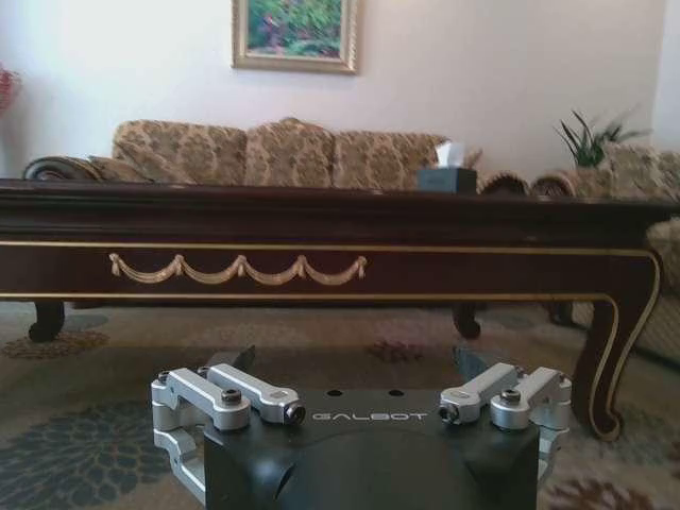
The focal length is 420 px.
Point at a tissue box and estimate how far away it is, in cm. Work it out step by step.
Location: (447, 180)
Endpoints: (417, 177), (476, 182)
Size in pixels = sqrt((476 - 417)^2 + (182 - 177)^2) = 59 px
Physical size ≈ 15.1 cm
Distance = focal length * physical size / size in pixels = 420 * 15.1 / 59 = 107.5 cm
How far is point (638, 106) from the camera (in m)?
2.807
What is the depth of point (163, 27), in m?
2.470
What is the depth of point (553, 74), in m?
2.727
